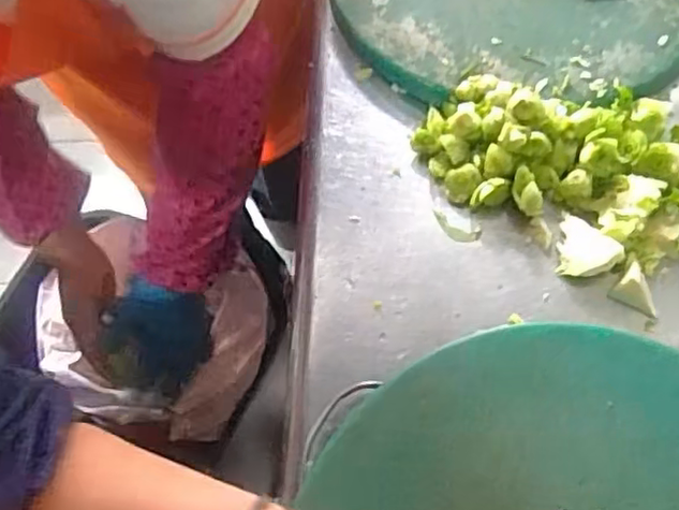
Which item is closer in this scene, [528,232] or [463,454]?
[463,454]

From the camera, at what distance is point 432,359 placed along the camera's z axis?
50.1 cm

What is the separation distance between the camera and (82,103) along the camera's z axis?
0.96 m

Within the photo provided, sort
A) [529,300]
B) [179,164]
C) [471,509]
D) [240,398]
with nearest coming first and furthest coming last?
[471,509] < [529,300] < [179,164] < [240,398]

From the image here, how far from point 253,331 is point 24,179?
0.30 metres

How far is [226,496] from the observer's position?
36.0cm

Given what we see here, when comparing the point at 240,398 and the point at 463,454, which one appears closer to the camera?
the point at 463,454

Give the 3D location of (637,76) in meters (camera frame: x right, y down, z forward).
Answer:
(0.267, -0.158, 0.585)

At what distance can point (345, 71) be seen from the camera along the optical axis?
662 millimetres

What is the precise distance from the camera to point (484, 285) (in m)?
0.55

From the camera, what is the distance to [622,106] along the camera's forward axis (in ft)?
1.88

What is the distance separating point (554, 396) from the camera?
18.64 inches

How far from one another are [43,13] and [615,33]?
48.7 cm

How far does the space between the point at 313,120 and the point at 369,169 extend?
0.257 feet

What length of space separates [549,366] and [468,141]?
204 millimetres

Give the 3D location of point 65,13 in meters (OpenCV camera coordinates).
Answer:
(-0.221, -0.200, 0.616)

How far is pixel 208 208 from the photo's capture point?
70.6 centimetres

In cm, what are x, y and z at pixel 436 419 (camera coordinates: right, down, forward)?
(7.1, 11.6, 48.1)

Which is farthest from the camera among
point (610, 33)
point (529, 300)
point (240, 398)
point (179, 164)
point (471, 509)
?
point (240, 398)

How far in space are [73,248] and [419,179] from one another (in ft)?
1.38

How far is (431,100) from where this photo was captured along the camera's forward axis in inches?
24.23

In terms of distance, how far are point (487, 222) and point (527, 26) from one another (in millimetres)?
192

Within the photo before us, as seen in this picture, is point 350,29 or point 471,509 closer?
point 471,509
